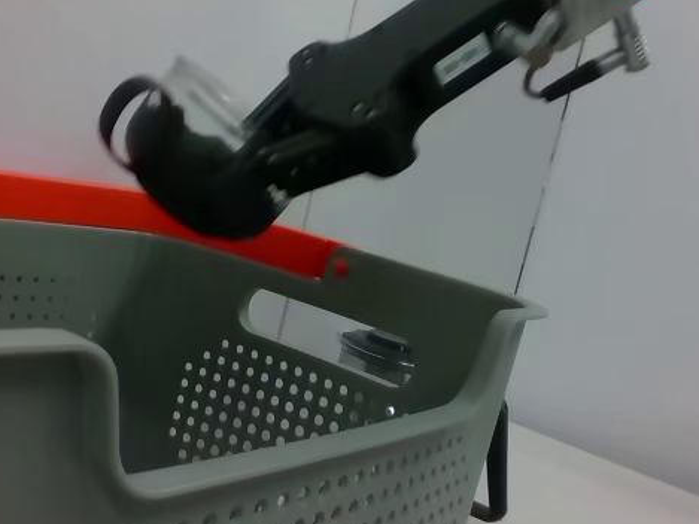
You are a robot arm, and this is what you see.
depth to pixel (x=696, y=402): 93.7 centimeters
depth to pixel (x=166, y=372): 53.0 centimeters
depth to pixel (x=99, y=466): 19.2 centimeters
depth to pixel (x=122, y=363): 52.8 centimeters
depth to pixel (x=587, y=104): 99.5 centimeters
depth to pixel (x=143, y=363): 52.9 centimeters
